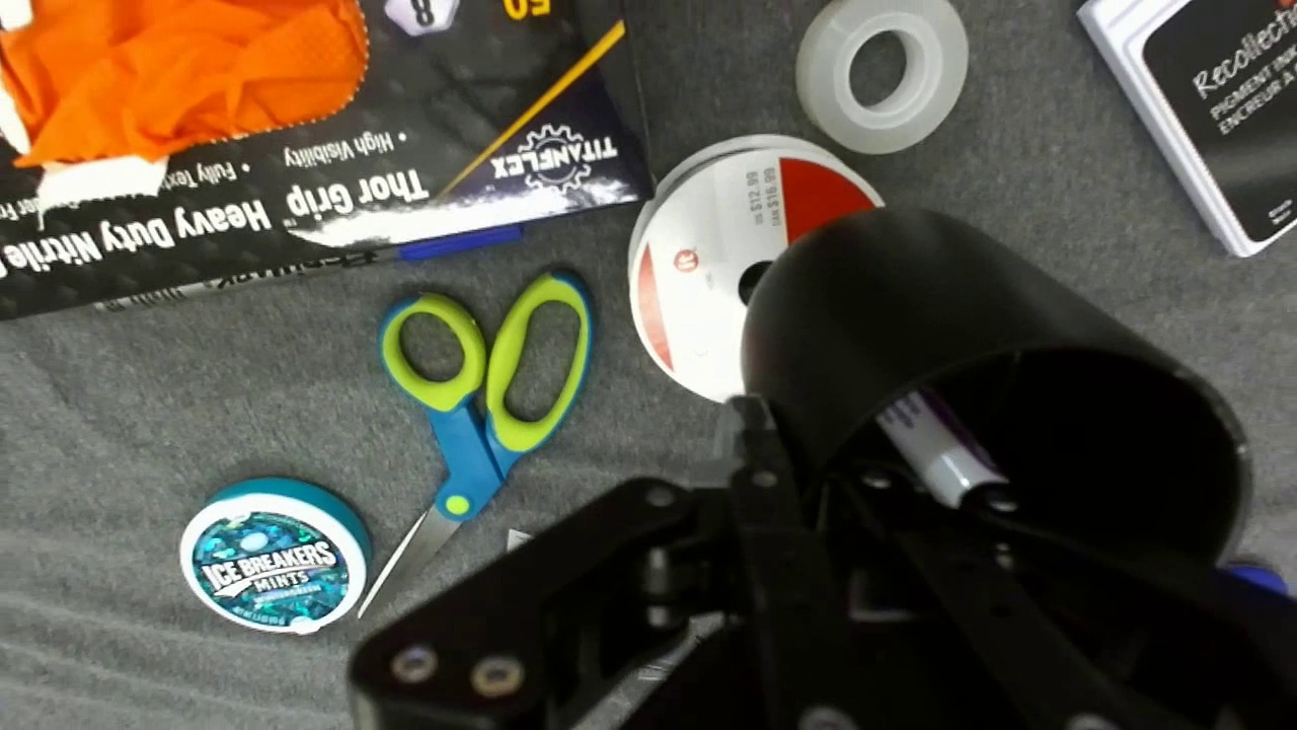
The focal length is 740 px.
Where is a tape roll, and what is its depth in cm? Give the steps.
Position in the image: (880, 128)
Endpoints: (796, 77), (965, 77)
Apparent size = 965 − 796 = 169 px
Physical size ≈ 5.8 cm
Depth = focal length × physical size ÷ apparent size = 740 × 5.8 ÷ 169 = 25.4 cm
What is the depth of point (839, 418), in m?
0.140
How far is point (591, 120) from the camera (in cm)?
21.8
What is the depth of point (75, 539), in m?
0.348
